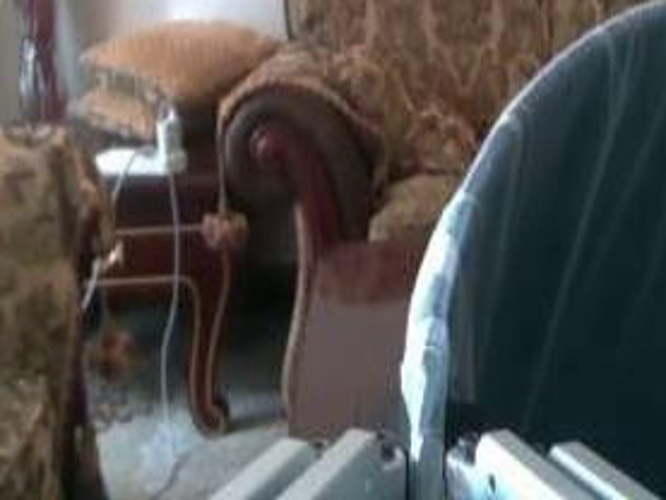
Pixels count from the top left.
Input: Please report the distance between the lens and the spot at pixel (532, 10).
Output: 2.24 meters
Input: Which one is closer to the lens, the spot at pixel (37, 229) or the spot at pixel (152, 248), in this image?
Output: The spot at pixel (37, 229)
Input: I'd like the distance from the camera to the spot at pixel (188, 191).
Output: 1.85 meters
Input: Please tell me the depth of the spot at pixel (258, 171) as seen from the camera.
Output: 1.75 meters
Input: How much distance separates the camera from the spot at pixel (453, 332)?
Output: 0.23 meters
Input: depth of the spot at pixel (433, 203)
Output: 1.74 meters
